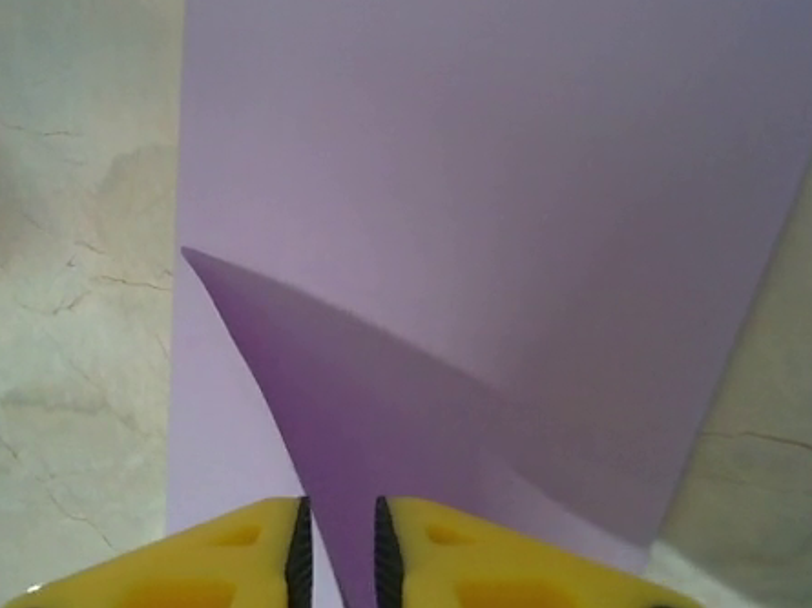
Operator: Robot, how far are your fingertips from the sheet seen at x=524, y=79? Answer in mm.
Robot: I'd put it at 62 millimeters.
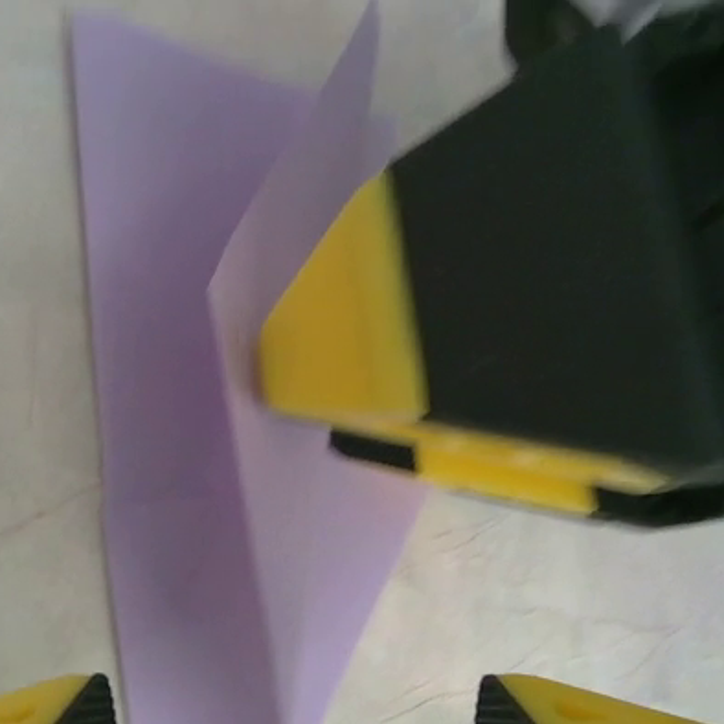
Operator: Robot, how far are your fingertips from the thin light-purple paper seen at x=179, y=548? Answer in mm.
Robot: I'd put it at 64 millimeters.
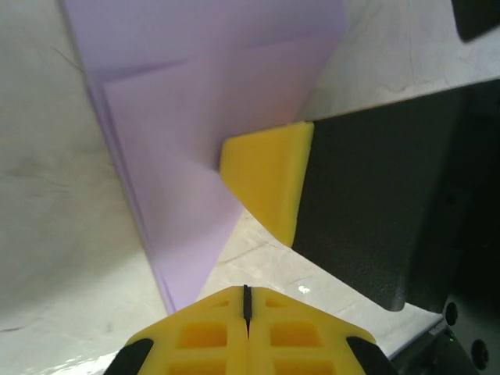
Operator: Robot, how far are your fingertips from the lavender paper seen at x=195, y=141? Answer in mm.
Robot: I'd put it at 55 millimeters.
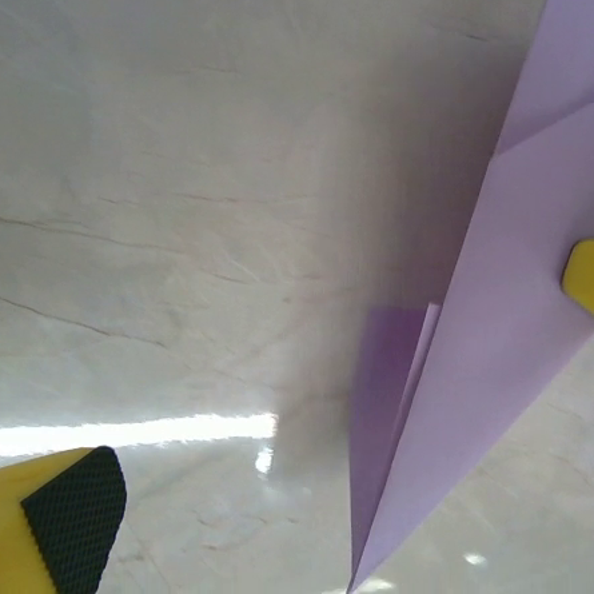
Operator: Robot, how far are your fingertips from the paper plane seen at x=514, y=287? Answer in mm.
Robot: I'd put it at 73 millimeters.
